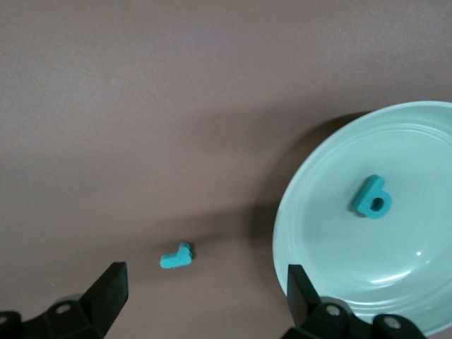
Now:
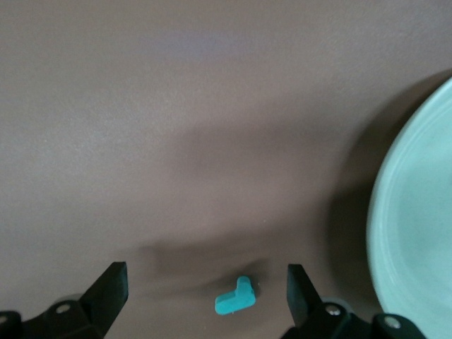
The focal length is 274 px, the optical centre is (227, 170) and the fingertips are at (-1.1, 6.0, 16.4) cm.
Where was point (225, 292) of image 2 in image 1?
[169, 252]
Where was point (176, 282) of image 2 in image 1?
[132, 240]
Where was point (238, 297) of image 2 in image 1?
[178, 257]
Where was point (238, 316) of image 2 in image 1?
[176, 271]
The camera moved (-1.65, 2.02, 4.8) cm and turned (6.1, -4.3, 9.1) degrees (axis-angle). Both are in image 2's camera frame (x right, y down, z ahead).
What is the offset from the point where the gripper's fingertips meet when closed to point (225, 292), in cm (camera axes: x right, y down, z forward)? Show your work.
Match in image 1: (169, 252)
Lens distortion: small
Corrected for the turn = (169, 252) rotated by (-6.1, 4.3, -9.1) degrees = (205, 291)
Disparity in x = 205 - 225 = -20 px
Pixels from centre = 205 - 227 = -22 px
Depth = (focal length · move right - pixels from centre · move ahead) / disparity = (274 · (-1.65) - (-22) · 4.8) / (-20) = (-452.1 - (-105.6)) / (-20) = -346.5 / (-20) = 17.3 cm
Right of the camera = (x - centre x) · depth / focal length = (225 - 227) · 17.3 / 274 = -0.1 cm
Down from the camera = (y - centre y) · depth / focal length = (292 - 170) · 17.3 / 274 = 7.7 cm
From the fingertips = (right, down, depth) - fingertips = (-0.1, 7.7, 17.3) - (-1.1, 6.0, 16.4) = (1.0, 1.7, 0.9) cm
Between the fingers? no
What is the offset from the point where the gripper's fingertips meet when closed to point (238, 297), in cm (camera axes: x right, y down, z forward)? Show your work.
Match in image 1: (178, 257)
Lens distortion: small
Corrected for the turn = (178, 257) rotated by (-6.1, 4.3, -9.1) degrees = (214, 295)
Disparity in x = 214 - 238 = -24 px
Pixels from centre = 214 - 227 = -13 px
Depth = (focal length · move right - pixels from centre · move ahead) / disparity = (274 · (-1.65) - (-13) · 4.8) / (-24) = (-452.1 - (-62.4)) / (-24) = -389.7 / (-24) = 16.2 cm
Right of the camera = (x - centre x) · depth / focal length = (238 - 227) · 16.2 / 274 = 0.7 cm
Down from the camera = (y - centre y) · depth / focal length = (297 - 170) · 16.2 / 274 = 7.5 cm
From the fingertips = (right, down, depth) - fingertips = (0.7, 7.5, 16.2) - (-1.1, 6.0, 16.4) = (1.8, 1.5, -0.2) cm
Between the fingers? maybe
